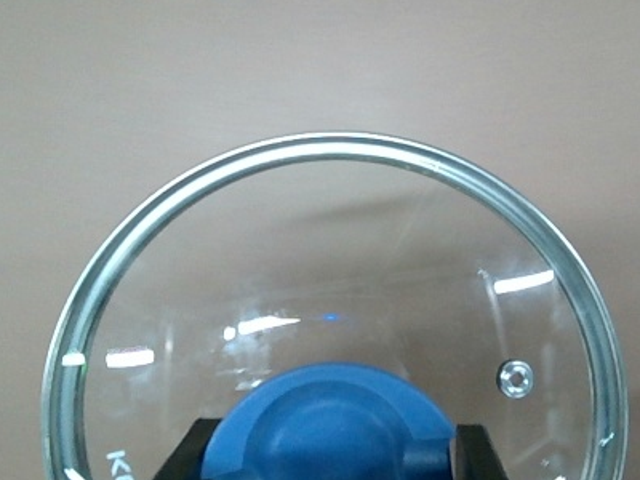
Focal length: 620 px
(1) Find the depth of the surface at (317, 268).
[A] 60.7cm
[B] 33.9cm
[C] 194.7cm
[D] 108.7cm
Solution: B
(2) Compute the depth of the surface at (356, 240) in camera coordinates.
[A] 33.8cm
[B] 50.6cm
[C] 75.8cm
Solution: A
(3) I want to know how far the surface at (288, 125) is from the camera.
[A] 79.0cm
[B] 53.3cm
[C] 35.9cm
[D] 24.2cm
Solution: C
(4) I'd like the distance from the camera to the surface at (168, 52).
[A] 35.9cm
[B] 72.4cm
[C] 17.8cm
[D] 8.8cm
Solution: A
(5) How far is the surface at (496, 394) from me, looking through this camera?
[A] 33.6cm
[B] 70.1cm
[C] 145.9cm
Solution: A
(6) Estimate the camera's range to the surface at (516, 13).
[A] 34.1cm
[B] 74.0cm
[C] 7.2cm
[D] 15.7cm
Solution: A
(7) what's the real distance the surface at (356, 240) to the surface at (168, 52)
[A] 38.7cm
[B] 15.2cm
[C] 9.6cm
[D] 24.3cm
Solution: B
